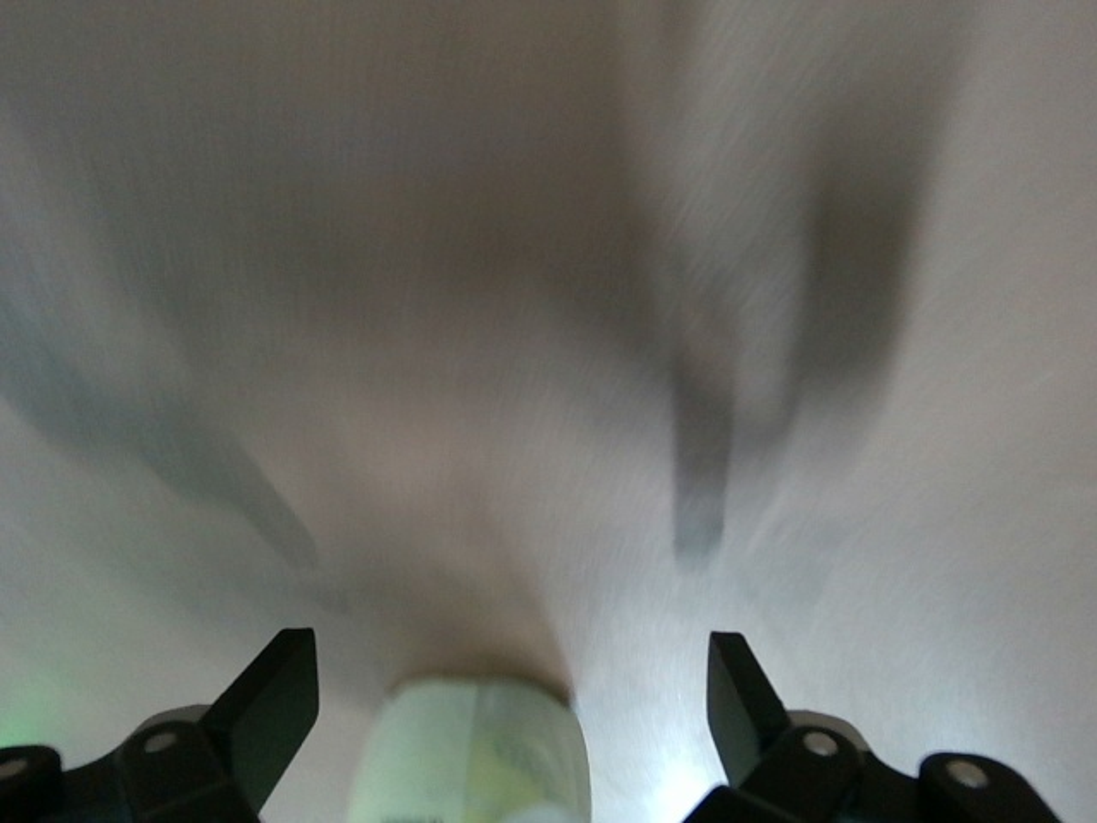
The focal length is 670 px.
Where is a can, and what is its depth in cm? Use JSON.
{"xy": [484, 755], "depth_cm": 18.8}
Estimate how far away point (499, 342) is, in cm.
12.2
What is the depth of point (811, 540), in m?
0.15
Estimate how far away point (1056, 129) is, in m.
0.09
